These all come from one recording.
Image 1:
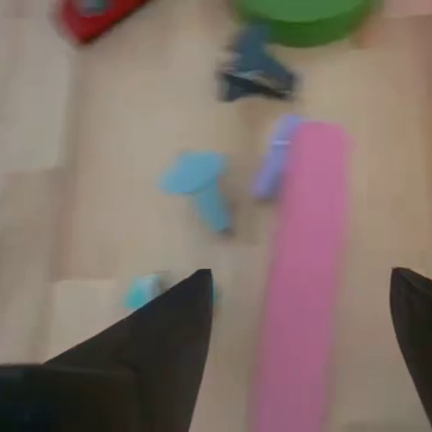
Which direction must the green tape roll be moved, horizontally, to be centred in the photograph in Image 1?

left

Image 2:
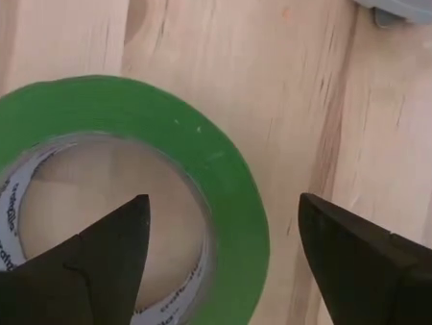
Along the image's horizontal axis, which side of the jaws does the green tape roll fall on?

left

